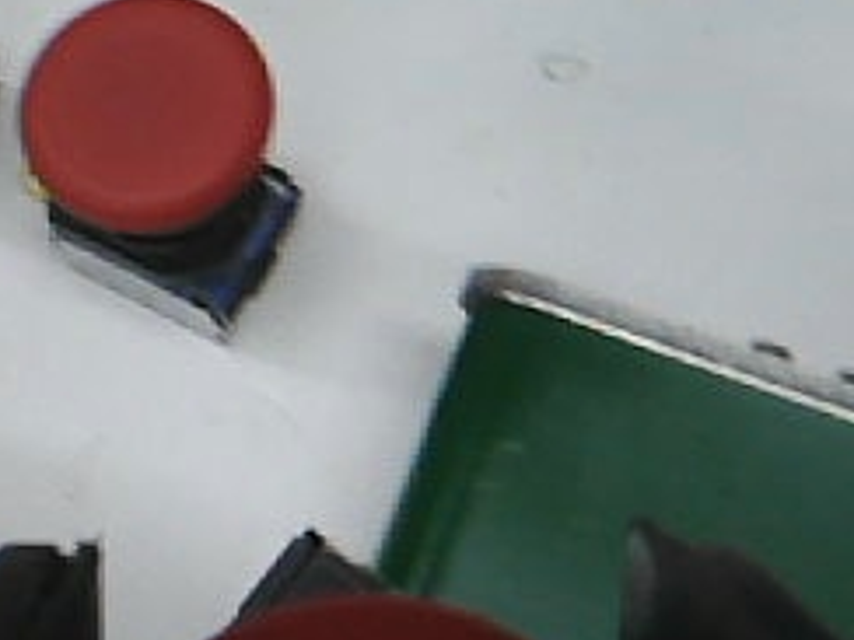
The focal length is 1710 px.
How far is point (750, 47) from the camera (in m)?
0.337
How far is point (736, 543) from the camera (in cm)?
24.2
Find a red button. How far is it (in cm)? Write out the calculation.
Position in the image: (148, 113)
Edge pixels: (22, 113), (271, 113)
Size in the image = 271 - 22 = 249 px
Real size ~ 3.7 cm
Distance = focal length * real size / size in the image = 1710 * 3.7 / 249 = 25.4 cm
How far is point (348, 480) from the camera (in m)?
0.312
